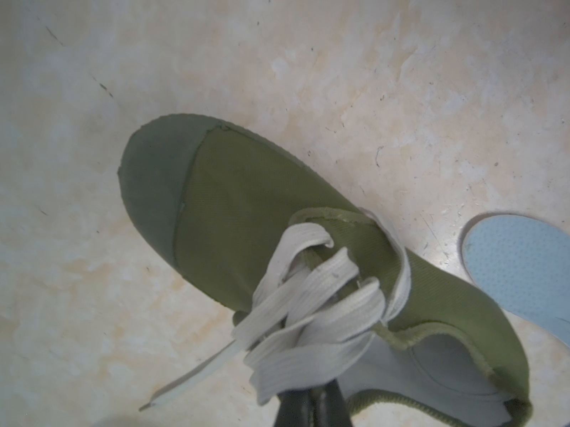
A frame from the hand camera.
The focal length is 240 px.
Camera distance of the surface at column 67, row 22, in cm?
21.1 centimeters
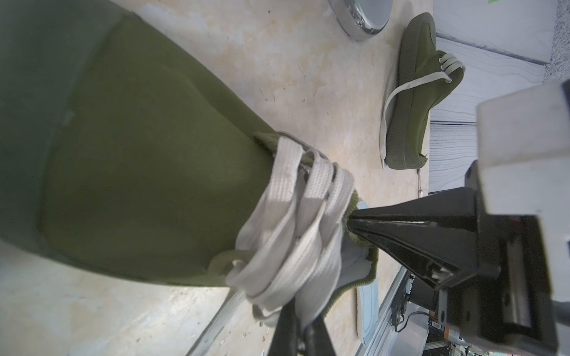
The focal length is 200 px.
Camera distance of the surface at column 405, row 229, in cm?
12.3 centimeters
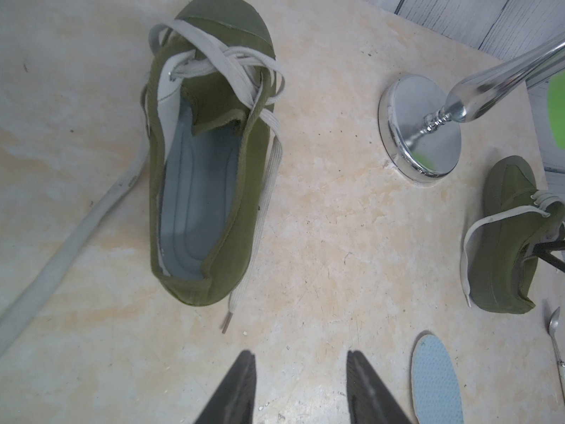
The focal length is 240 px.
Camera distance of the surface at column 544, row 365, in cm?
37.8 centimeters
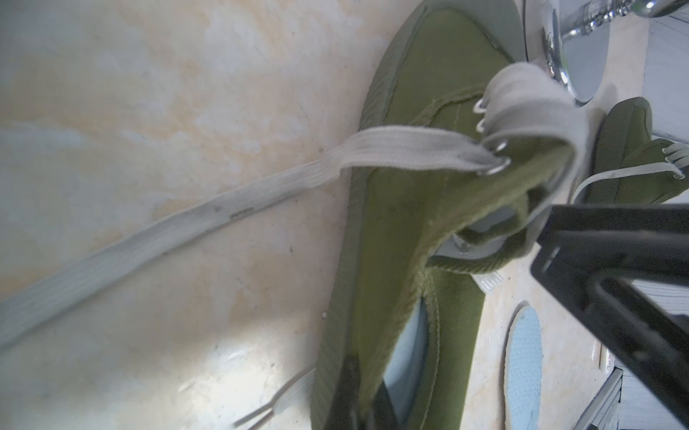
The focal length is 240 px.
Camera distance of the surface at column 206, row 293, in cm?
9.9 centimeters
